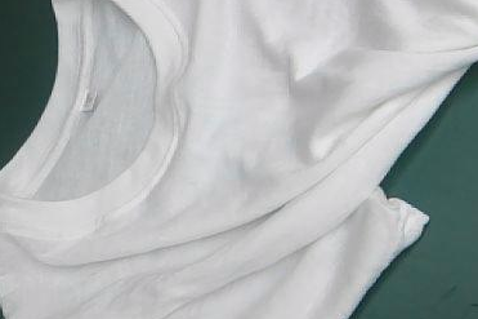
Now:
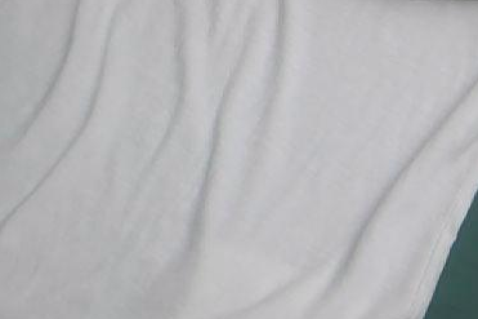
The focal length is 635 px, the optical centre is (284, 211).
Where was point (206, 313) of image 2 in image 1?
[299, 281]
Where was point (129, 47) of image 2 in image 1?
out of view
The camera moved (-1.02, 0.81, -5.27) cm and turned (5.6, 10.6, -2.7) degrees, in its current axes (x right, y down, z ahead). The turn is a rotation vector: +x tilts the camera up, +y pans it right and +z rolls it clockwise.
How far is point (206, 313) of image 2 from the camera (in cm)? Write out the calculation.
Match in image 1: (299, 281)
Lens distortion: small
Corrected for the turn = (299, 281) rotated by (-5.6, -10.6, 2.7) degrees = (175, 344)
Disparity in x = 175 - 206 = -31 px
Pixels from centre = 175 - 284 = -109 px
Depth = (focal length * move right - pixels from centre * move ahead) / disparity = (635 * (-1.02) - (-109) * (-5.27)) / (-31) = (-647.7 - 574.43) / (-31) = -1222.13 / (-31) = 39.4 cm
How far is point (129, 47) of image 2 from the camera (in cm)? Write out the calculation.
Match in image 1: out of view, so can't triangulate
Depth by eye: about 45.9 cm
